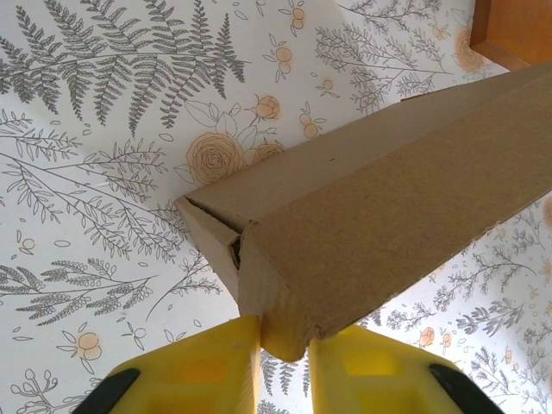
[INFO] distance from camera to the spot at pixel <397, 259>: 78 mm.
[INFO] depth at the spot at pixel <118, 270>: 210 mm.
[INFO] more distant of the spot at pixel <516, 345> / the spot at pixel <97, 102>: The spot at pixel <516, 345>.
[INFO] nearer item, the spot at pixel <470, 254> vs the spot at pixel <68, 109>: The spot at pixel <68, 109>.
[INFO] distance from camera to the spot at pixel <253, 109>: 247 mm.
